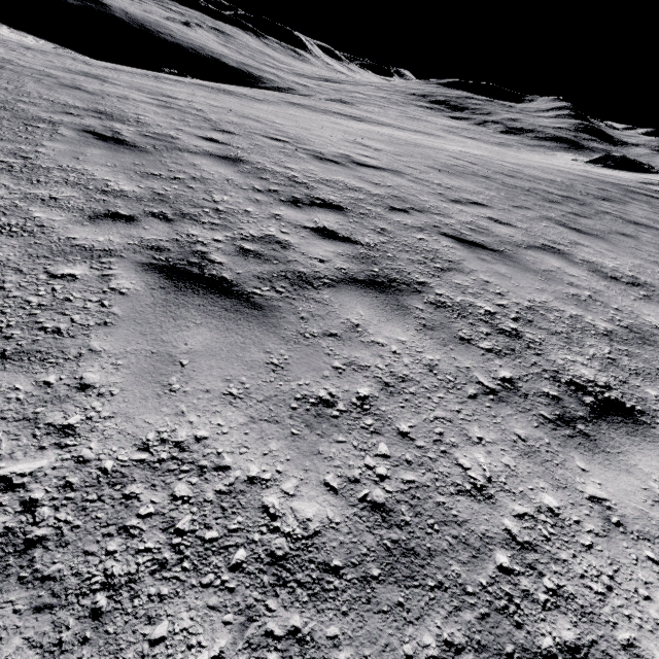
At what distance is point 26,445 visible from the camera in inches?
59.9

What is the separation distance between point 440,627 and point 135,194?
4.59 m

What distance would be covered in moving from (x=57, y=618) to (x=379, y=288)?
302 centimetres

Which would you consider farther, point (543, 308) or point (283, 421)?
point (543, 308)

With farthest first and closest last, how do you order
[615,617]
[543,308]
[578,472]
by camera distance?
[543,308]
[578,472]
[615,617]

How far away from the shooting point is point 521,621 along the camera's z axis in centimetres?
142

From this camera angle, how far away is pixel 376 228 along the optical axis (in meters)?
4.69

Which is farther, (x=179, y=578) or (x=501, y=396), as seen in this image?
(x=501, y=396)

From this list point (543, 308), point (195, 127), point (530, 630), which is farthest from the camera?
point (195, 127)

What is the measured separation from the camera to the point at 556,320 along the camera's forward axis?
3688mm

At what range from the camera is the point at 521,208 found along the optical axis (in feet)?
25.8

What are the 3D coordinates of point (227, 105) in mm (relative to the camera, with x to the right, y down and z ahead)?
(-3503, -7657, 11266)

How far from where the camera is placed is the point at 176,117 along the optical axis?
7293mm

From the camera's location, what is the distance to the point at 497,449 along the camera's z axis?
2.11m

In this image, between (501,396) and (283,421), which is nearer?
(283,421)

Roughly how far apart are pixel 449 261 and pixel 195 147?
4779 millimetres

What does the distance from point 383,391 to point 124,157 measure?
4.94 m

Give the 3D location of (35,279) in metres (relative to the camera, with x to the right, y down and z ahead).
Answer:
(-2.11, -0.36, 2.36)

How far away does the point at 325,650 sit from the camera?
122 centimetres

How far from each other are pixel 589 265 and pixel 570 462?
478 cm

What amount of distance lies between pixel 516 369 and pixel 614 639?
5.77 feet

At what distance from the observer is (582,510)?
75.0 inches

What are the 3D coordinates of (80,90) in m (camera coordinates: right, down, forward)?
(-5.56, -5.35, 7.36)
